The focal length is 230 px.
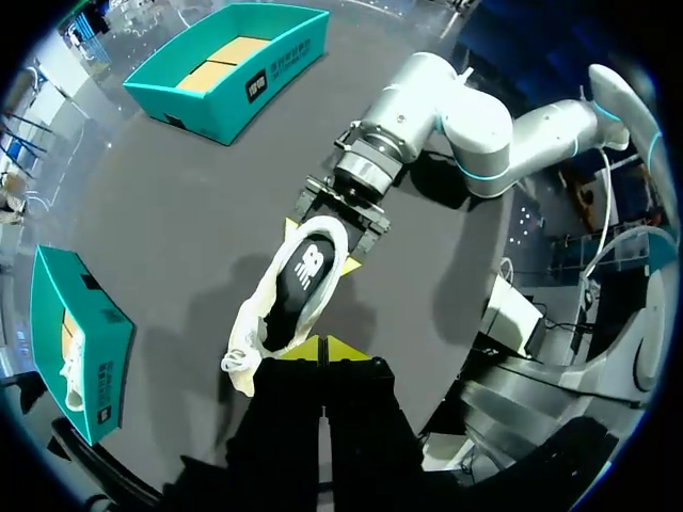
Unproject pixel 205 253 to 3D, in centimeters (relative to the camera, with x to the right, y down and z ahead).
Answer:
(-21.2, -0.1, 33.7)

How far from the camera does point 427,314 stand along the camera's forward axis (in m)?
0.373

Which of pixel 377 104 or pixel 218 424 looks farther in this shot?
pixel 218 424

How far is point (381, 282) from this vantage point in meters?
0.369

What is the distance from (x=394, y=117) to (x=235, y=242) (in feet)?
0.992

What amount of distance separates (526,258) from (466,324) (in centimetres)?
160.0

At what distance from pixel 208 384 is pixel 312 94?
60.7 cm

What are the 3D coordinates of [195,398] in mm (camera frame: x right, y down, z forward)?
(-255, 270, 300)

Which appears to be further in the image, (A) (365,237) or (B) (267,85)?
(B) (267,85)

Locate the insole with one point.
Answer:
[304, 272]

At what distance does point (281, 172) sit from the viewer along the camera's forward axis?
0.368m

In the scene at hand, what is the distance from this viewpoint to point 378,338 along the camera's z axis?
0.358 metres

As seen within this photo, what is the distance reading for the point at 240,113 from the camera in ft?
1.067

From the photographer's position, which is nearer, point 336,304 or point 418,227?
point 336,304

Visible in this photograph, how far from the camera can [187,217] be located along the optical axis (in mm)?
338

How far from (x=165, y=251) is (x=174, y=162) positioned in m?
0.179

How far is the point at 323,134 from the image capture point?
38.6 centimetres

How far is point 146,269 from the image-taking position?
31.6cm
